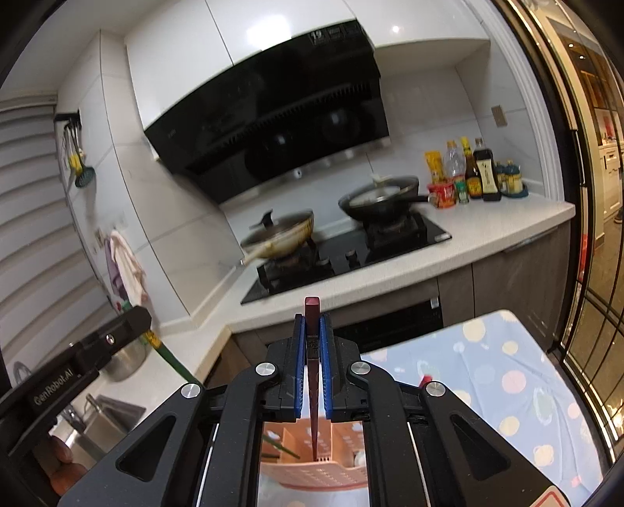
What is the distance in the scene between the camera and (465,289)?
62.9cm

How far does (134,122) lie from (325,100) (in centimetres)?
78.0

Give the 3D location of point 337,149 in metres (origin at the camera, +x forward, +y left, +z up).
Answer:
(0.979, -0.105, 0.496)

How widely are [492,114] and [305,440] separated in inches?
52.19

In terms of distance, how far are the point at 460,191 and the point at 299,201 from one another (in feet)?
2.49

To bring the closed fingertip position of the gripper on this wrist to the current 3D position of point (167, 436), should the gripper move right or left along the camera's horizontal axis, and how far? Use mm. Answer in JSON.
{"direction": "left", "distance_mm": 46}

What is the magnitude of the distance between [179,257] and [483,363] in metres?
0.97

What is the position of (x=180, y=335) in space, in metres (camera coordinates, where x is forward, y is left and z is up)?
(0.788, 0.505, -0.279)

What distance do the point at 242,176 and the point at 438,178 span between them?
919mm

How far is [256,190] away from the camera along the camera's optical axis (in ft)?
3.63

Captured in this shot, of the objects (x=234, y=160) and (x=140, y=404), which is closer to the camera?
(x=140, y=404)

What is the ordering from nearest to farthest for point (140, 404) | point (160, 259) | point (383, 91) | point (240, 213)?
1. point (140, 404)
2. point (160, 259)
3. point (383, 91)
4. point (240, 213)

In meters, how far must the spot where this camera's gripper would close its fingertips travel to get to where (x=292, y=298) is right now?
0.62

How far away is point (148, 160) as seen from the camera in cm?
73.1

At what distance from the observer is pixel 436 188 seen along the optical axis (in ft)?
2.97

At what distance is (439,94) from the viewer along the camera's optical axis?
864 mm

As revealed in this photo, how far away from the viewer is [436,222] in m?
0.83

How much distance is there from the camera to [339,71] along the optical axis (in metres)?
0.61

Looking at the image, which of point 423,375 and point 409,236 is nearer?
point 423,375

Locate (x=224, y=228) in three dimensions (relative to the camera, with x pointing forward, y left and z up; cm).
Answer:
(119.6, 46.2, 17.4)

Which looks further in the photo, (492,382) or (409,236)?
(409,236)

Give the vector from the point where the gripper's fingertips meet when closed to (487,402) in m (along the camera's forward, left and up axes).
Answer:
(0.129, -0.274, -0.185)

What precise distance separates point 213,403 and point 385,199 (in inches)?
29.77

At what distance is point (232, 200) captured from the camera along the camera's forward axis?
1.14 metres

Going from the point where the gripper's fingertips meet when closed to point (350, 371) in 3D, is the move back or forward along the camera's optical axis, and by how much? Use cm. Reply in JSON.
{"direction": "back", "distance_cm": 5.2}

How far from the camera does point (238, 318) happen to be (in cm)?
74.7

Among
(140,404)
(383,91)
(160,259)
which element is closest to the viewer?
(140,404)
